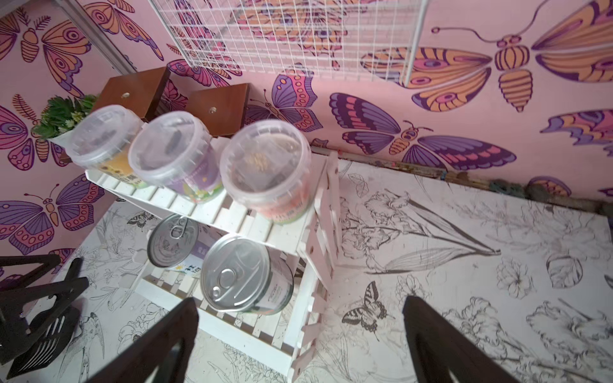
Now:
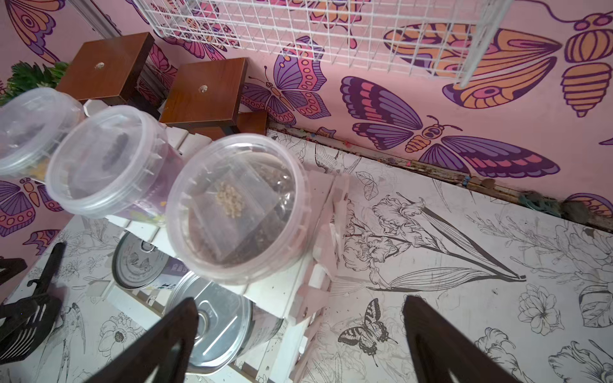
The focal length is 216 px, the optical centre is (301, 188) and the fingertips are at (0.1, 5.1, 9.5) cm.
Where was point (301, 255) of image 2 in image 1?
[306, 208]
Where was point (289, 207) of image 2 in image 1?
[297, 159]
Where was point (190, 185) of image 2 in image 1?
[231, 156]
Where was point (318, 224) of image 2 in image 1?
[318, 185]
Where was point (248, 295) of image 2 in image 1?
[268, 242]
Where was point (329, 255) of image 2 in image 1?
[328, 227]
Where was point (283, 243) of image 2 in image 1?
[295, 178]
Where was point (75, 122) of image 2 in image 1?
[137, 128]
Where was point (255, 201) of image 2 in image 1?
[276, 159]
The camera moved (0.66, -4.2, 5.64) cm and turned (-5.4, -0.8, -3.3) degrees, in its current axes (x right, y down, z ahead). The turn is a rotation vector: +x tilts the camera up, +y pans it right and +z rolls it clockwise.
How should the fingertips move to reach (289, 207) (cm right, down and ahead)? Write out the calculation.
In image 1: (297, 159)
Lens distortion: small
Corrected for the turn = (297, 159) rotated by (5.4, 0.8, 3.3) degrees = (302, 138)
Disparity in y = 138 - 207 = -69 px
Pixels from centre = 138 - 188 = -50 px
Depth = (focal length * move down - pixels from centre * move ahead) / disparity = (216 * (-4.2) - (-50) * 5.64) / (-69) = (-907.2 - (-282)) / (-69) = -625.2 / (-69) = 9.1 cm
Right of the camera = (x - centre x) * depth / focal length = (289 - 301) * 9.1 / 216 = -0.5 cm
Down from the camera = (y - centre y) * depth / focal length = (207 - 188) * 9.1 / 216 = 0.8 cm
Offset = (right, down, depth) - fingertips = (-0.5, 0.8, 9.1) - (0.1, 5.1, 9.5) = (-0.6, -4.3, -0.4) cm
Between the fingers? no
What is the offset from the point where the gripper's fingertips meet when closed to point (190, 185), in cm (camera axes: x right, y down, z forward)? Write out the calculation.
In image 1: (231, 156)
Lens distortion: small
Corrected for the turn = (231, 156) rotated by (5.4, 0.8, 3.3) degrees = (236, 131)
Disparity in y = 131 - 185 = -54 px
Pixels from centre = 131 - 188 = -57 px
Depth = (focal length * move down - pixels from centre * move ahead) / disparity = (216 * (-4.2) - (-57) * 5.64) / (-54) = (-907.2 - (-321.48)) / (-54) = -585.72 / (-54) = 10.8 cm
Right of the camera = (x - centre x) * depth / focal length = (190 - 301) * 10.8 / 216 = -5.6 cm
Down from the camera = (y - centre y) * depth / focal length = (185 - 188) * 10.8 / 216 = -0.2 cm
Offset = (right, down, depth) - fingertips = (-5.6, -0.2, 10.8) - (0.1, 5.1, 9.5) = (-5.7, -5.3, 1.3) cm
Between the fingers? no
